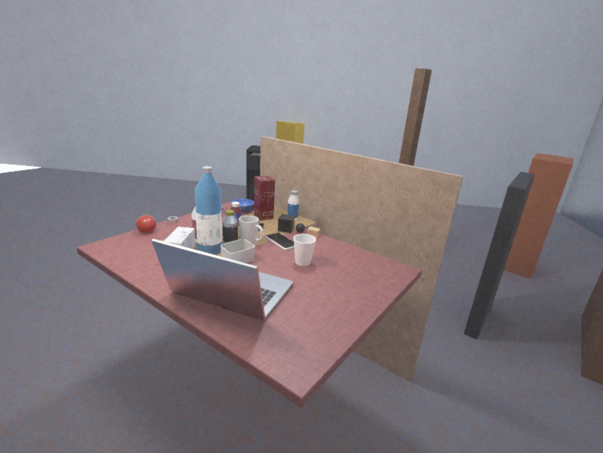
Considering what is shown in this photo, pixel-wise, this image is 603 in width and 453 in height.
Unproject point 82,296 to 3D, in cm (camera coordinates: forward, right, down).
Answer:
(220.4, -134.7, 43.1)

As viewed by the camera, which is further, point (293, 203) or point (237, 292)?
point (293, 203)

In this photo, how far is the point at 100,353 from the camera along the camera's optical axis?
1.784 m

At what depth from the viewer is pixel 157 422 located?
146.1cm

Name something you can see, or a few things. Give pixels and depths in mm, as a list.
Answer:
- bottle (229, 227): 1336 mm
- box (264, 197): 1586 mm
- phone (281, 240): 1419 mm

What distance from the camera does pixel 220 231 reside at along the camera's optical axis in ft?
4.203

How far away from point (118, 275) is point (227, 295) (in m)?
0.417

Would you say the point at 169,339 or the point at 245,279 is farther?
the point at 169,339

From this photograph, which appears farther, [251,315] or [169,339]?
[169,339]

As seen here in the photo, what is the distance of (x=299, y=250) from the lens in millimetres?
1232

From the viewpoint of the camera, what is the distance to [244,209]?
1.673 meters

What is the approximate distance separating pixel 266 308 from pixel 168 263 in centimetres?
29.4

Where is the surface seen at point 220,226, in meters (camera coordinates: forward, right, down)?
(1.275, -0.290, 0.001)

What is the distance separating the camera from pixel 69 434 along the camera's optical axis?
1.389m

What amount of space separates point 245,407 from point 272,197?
0.925m

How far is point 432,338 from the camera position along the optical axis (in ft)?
6.765

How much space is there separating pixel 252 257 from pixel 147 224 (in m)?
0.457

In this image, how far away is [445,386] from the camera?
1739 millimetres
